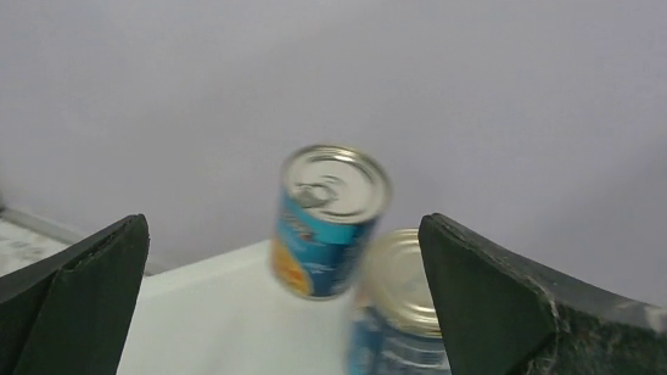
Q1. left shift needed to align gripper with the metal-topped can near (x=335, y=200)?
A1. no

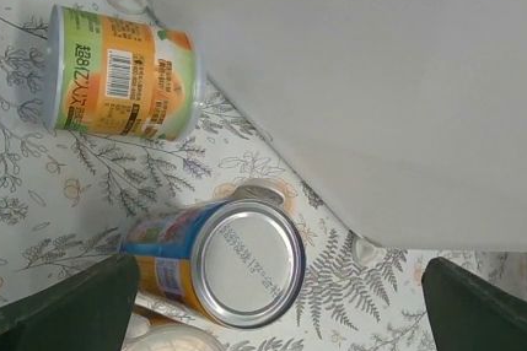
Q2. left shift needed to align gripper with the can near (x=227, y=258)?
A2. yes

